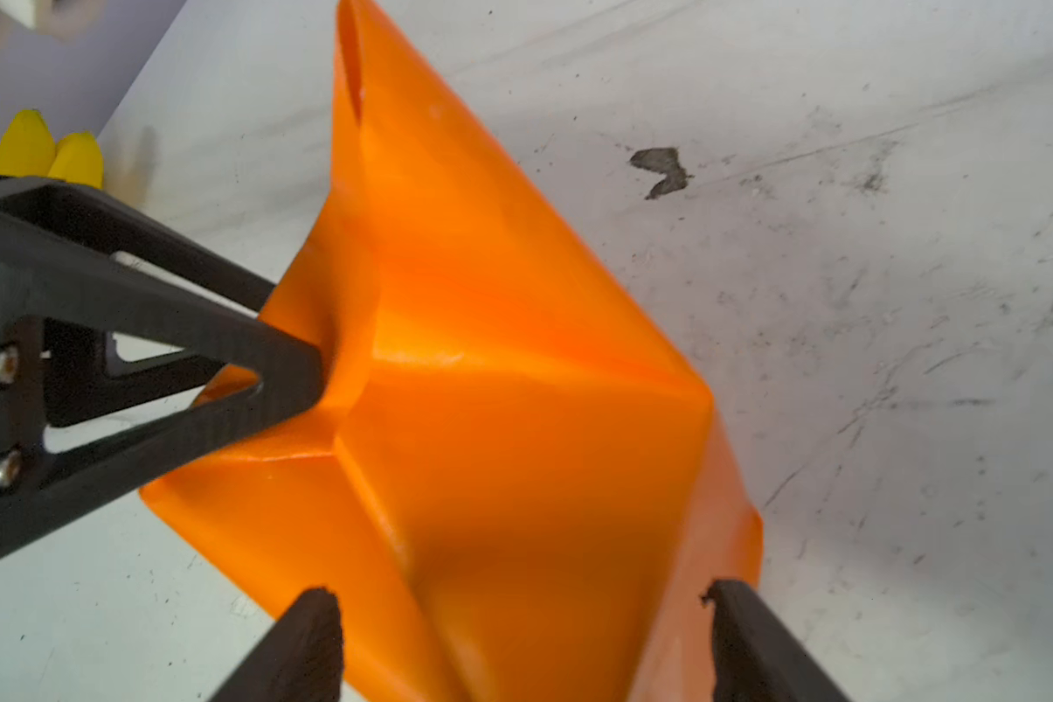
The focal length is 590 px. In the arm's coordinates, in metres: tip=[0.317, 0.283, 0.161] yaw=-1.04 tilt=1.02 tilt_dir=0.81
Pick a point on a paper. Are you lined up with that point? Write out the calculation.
Paper: at (506, 360)
Where the gripper would land if lowered straight down: (546, 613)
Error right in the image ≈ -0.004 m
Error up in the image ≈ 0.043 m
Image right, in the arm's axes = (cos(yaw), sin(yaw)) = (cos(-1.04), sin(-1.04)) = (0.506, -0.862)
Image up, in the arm's axes = (-sin(yaw), cos(yaw)) = (0.862, 0.506)
Move = error right × image right + error up × image up = -0.004 × (0.506, -0.862) + 0.043 × (0.862, 0.506) = (0.035, 0.025) m
Goal = tip + move = (0.317, 0.283) + (0.035, 0.025) = (0.352, 0.308) m
Distance to move = √(0.035² + 0.025²) = 0.043 m
Lined up (within 0.02 m)? 0.043 ≥ 0.02, so no
